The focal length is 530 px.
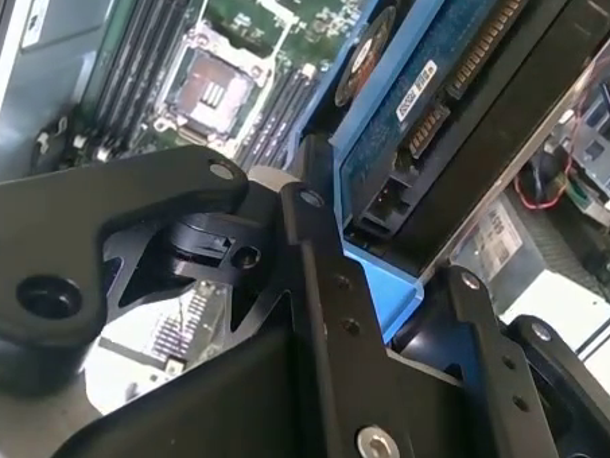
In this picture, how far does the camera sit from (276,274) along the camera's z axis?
9.9cm

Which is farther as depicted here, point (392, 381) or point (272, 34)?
point (272, 34)

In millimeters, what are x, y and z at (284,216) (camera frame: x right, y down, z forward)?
(-4, -3, 105)

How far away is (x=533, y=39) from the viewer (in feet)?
0.337

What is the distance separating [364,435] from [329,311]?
0.072ft

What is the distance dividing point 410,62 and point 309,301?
0.260 feet

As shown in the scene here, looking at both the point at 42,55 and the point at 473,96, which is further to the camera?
the point at 42,55

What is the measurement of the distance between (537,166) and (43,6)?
1.077ft

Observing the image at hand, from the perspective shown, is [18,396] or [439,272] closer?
[18,396]

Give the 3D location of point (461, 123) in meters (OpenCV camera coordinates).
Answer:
(0.034, -0.023, 0.113)

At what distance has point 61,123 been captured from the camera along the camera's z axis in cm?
43.7

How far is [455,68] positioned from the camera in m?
0.112

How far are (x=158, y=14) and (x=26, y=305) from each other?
385 millimetres

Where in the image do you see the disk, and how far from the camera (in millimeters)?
(457, 66), 111 millimeters

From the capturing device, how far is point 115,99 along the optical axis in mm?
442

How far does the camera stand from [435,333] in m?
0.109

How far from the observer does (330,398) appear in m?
0.068

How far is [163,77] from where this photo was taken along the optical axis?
430 mm
